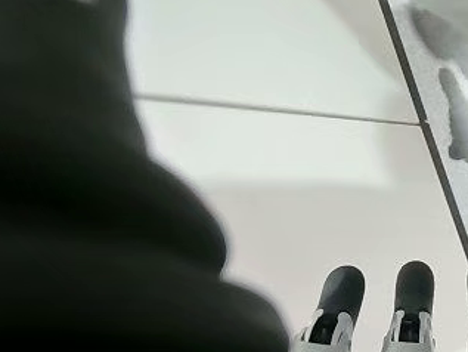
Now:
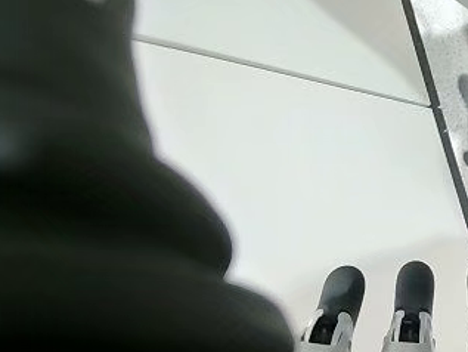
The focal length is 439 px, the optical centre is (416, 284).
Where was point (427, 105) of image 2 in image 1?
[416, 123]
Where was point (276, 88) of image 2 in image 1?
[274, 124]
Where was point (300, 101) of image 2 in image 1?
[297, 134]
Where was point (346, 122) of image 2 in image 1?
[340, 148]
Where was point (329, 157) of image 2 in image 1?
[327, 186]
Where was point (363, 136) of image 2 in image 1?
[358, 161]
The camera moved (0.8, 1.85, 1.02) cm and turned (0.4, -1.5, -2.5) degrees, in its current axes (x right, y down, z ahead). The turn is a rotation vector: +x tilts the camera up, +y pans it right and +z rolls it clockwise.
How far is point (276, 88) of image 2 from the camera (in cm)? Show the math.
Same point in image 1: (274, 124)
Lens distortion: small
Corrected for the turn = (274, 124) rotated by (-0.4, 1.5, 2.5) degrees = (294, 123)
Parallax in y = 123 − 88 = 35 px
Pixels from centre = 123 − 284 = -161 px
Depth = (focal length × move down − pixels from centre × move ahead) ÷ parallax = (439 × 1.85 − (-161) × 1.02) ÷ 35 = (812.15 − (-164.22)) ÷ 35 = 976.37 ÷ 35 = 27.9 cm
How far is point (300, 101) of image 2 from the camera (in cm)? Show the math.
Same point in image 1: (297, 134)
Lens distortion: small
Corrected for the turn = (297, 134) rotated by (-0.4, 1.5, 2.5) degrees = (316, 134)
Parallax in y = 134 − 101 = 33 px
Pixels from centre = 134 − 284 = -150 px
Depth = (focal length × move down − pixels from centre × move ahead) ÷ parallax = (439 × 1.85 − (-150) × 1.02) ÷ 33 = (812.15 − (-153)) ÷ 33 = 965.15 ÷ 33 = 29.2 cm
